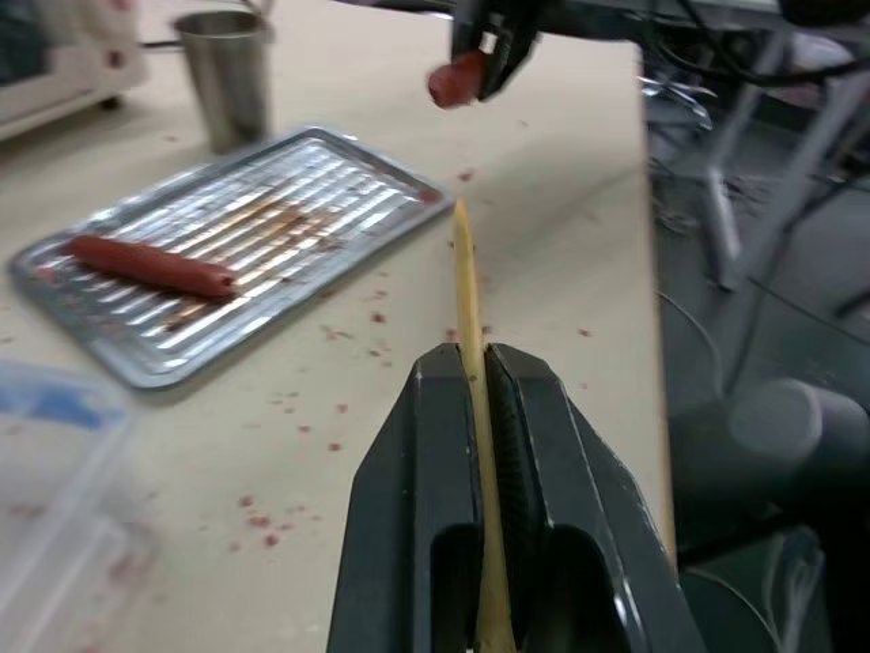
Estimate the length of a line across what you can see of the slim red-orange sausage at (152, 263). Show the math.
True span ≈ 1.8 cm
Edge pixels: (148, 282), (156, 249)
Span in pixels = √((156 − 148)² + (282 − 249)²) = 34 px
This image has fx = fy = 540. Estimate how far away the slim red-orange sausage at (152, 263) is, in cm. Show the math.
Depth = focal length × true span / span in pixels = 540 × 1.8 / 34 = 28.6 cm
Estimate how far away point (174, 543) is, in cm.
17.7
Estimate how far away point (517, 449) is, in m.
0.068
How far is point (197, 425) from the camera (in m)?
0.215
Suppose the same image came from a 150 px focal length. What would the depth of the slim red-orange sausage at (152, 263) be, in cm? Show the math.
Depth = focal length × true span / span in pixels = 150 × 1.8 / 34 = 7.9 cm
